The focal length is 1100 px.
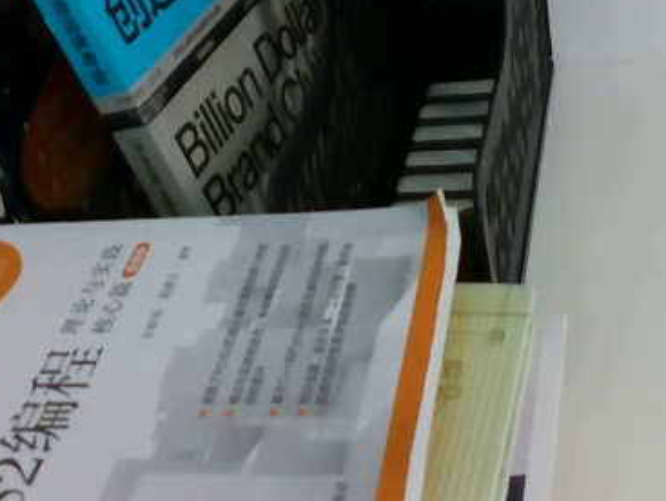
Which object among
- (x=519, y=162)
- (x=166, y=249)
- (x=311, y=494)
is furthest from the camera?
(x=519, y=162)

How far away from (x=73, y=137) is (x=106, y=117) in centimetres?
10.7

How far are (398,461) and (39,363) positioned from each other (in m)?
0.127

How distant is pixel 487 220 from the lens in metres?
0.409

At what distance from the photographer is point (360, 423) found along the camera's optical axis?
0.303m

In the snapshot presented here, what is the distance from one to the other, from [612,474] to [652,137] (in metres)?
0.213

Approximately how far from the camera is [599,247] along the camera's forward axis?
0.500m

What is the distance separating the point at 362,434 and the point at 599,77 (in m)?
0.364

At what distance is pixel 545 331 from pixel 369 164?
0.165m

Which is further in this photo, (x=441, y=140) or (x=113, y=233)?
(x=441, y=140)

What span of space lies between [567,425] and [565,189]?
0.486 ft

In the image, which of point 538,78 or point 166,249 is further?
point 538,78

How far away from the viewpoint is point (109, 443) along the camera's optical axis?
0.318 metres

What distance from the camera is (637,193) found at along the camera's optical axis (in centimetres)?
52.2

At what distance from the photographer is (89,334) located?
0.357 metres

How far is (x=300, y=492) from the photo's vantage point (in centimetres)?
29.0

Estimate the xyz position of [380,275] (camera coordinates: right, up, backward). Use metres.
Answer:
(0.015, -0.008, -0.351)

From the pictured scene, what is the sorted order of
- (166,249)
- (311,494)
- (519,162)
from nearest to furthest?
1. (311,494)
2. (166,249)
3. (519,162)

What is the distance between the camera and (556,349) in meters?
0.399

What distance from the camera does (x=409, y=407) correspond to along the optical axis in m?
0.303

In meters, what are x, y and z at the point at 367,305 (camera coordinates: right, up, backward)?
(0.011, -0.017, -0.340)

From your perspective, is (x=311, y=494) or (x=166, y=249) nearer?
(x=311, y=494)

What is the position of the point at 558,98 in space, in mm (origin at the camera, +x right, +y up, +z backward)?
(123, 83, -595)
